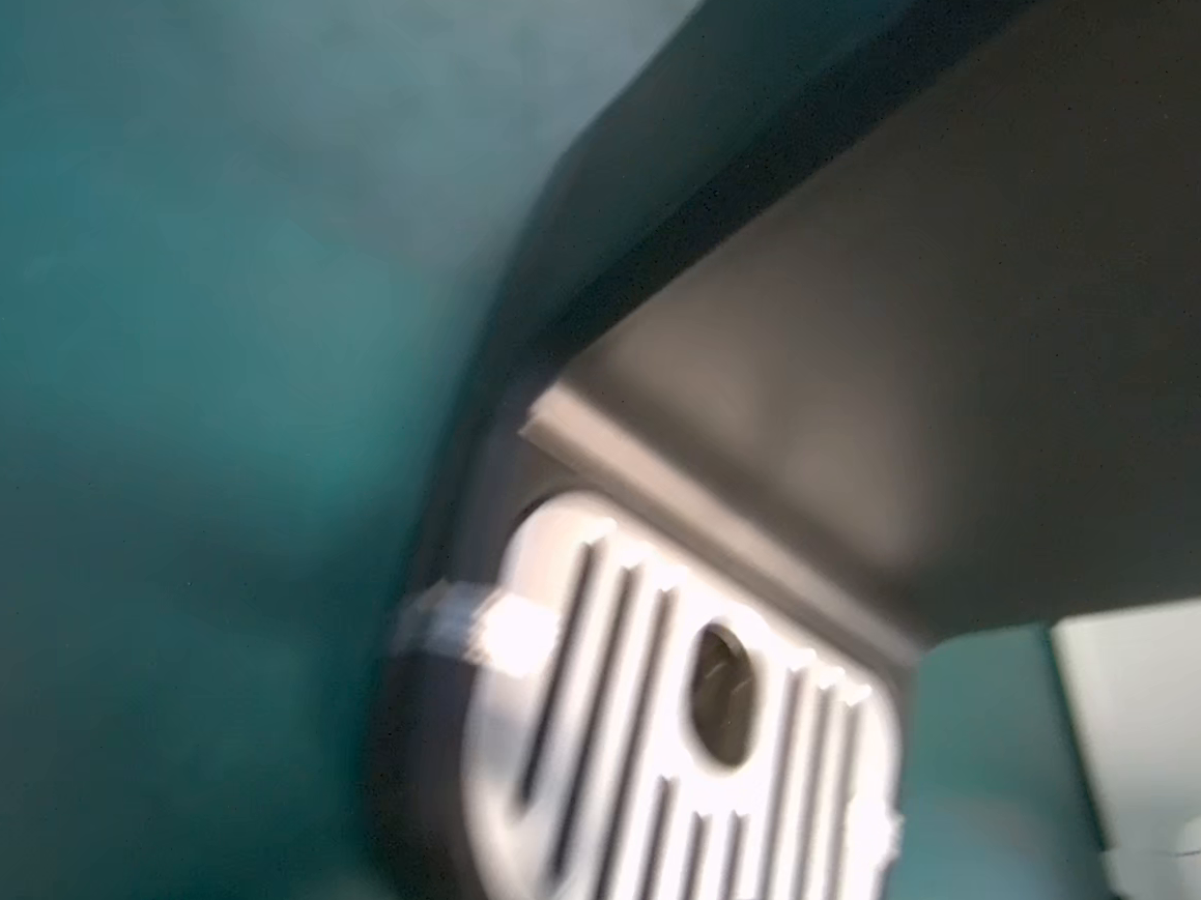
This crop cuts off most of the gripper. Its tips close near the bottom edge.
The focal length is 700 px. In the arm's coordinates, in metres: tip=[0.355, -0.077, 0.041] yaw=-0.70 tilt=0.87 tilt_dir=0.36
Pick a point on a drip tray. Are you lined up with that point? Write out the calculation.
Drip tray: at (677, 744)
Where the gripper would land if lowered straight down: (463, 861)
Error right in the image: about 0.044 m
Error up in the image: about 0.015 m
Image right, in the arm's axes = (cos(yaw), sin(yaw)) = (cos(-0.70), sin(-0.70)) = (0.765, -0.644)
Image up, in the arm's axes = (-sin(yaw), cos(yaw)) = (0.644, 0.765)
Move = error right * image right + error up * image up = 0.044 * (0.765, -0.644) + 0.015 * (0.644, 0.765) = (0.043, -0.017) m
Goal = tip + move = (0.355, -0.077) + (0.043, -0.017) = (0.398, -0.094) m
Length of the move = sqrt(0.043^2 + (-0.017)^2) = 0.046 m
Lined up (within 0.02 m)? 0.046 >= 0.02, so no
